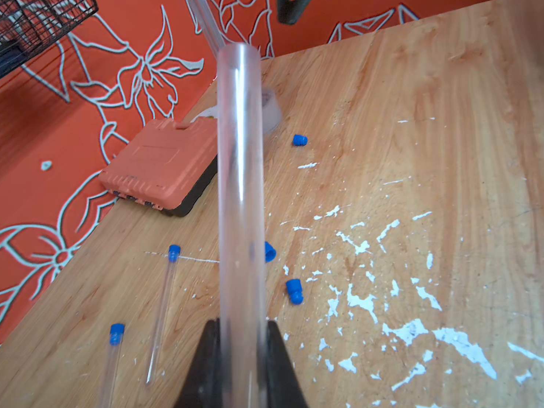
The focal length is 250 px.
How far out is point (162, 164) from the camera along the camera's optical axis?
1.393 ft

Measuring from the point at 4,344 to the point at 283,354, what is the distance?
0.58 metres

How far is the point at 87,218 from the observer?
1.658 ft

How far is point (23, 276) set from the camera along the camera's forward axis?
0.42 meters

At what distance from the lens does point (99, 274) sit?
39.8cm

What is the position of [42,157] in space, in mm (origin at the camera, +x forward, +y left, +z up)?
(427, 437, 82)

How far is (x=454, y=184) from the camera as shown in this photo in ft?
0.92

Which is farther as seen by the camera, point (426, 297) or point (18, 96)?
point (18, 96)

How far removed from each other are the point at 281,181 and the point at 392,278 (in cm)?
18.9

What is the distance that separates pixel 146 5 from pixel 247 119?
729 mm

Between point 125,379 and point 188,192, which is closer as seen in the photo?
point 125,379

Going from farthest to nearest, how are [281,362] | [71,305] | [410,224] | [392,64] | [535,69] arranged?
1. [392,64]
2. [71,305]
3. [535,69]
4. [410,224]
5. [281,362]

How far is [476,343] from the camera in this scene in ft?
0.66

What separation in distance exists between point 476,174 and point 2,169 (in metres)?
0.68

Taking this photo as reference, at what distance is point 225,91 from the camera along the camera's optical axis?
0.262 feet

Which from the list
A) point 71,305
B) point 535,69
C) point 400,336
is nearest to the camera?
point 400,336

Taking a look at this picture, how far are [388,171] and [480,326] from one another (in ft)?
0.55

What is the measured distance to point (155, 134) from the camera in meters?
0.51

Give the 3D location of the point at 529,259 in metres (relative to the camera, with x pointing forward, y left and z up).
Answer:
(0.223, -0.205, -0.041)

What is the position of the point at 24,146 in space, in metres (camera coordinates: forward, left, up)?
(0.402, 0.449, 0.097)

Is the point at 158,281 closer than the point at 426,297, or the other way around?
the point at 426,297

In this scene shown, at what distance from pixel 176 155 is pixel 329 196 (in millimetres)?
272

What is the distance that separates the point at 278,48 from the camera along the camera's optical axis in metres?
0.74
